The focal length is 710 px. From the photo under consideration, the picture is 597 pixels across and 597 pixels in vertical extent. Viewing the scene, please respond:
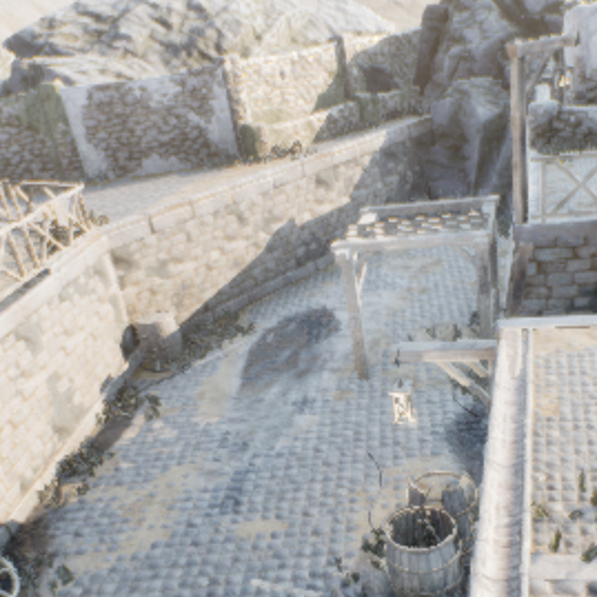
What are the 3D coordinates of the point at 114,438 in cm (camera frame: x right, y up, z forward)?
(-387, -306, 1523)

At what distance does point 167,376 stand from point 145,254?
337cm

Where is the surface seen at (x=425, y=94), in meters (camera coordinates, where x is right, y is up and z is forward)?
(5.44, 8.25, 31.26)

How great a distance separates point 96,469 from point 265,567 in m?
5.16

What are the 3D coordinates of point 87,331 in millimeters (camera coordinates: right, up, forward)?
(-4682, -884, 16635)

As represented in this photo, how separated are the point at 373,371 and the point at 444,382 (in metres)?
1.81

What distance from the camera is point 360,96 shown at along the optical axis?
94.5ft

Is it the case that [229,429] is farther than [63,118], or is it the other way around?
[63,118]

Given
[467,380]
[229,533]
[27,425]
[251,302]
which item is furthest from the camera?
[251,302]

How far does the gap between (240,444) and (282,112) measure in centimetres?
1619

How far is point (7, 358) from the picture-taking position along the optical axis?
13.4 m

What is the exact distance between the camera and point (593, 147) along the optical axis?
59.0 feet

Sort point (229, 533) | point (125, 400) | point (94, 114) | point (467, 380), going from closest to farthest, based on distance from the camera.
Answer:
point (467, 380) → point (229, 533) → point (125, 400) → point (94, 114)

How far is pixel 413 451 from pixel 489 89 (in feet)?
59.0

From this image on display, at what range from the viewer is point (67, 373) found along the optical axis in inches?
607

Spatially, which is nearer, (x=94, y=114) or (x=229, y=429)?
(x=229, y=429)

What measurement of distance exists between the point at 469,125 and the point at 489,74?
234cm

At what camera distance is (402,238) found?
14.5 metres

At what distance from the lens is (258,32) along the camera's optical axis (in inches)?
1348

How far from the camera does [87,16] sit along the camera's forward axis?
35588 mm

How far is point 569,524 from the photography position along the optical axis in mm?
5309

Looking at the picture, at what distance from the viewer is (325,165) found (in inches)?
943

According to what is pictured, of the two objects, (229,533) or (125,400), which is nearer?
(229,533)
